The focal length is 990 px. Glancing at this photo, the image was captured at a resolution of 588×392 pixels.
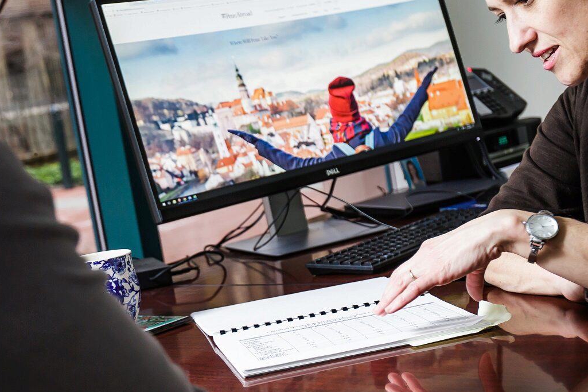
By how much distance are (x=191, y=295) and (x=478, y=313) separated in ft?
1.86

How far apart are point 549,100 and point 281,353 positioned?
6.58 feet

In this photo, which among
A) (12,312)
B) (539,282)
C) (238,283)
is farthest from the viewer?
(238,283)

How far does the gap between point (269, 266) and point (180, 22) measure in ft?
1.53

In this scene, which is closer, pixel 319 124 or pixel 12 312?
pixel 12 312

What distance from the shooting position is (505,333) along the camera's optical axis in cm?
117

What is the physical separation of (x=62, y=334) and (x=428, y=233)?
3.77ft

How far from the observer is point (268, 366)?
110cm

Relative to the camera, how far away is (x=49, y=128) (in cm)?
237

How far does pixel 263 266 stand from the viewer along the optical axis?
180cm

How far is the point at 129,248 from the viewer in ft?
7.67

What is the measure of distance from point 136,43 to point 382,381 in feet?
3.02

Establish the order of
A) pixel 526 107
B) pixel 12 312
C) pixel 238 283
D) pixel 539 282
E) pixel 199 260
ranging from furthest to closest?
1. pixel 526 107
2. pixel 199 260
3. pixel 238 283
4. pixel 539 282
5. pixel 12 312

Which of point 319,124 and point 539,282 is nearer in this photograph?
point 539,282

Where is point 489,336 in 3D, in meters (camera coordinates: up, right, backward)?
(-0.16, 0.22, -1.16)

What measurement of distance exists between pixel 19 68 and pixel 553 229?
152cm

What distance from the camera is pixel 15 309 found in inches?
22.9

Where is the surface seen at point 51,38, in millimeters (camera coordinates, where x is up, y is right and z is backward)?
(376, -578, -2348)

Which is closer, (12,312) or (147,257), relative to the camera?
(12,312)

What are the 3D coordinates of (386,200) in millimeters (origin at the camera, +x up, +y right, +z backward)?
(-12, 195, -2158)

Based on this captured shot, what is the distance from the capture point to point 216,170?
1759mm

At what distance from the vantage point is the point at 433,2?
211cm

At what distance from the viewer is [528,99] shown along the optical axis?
3.02 meters
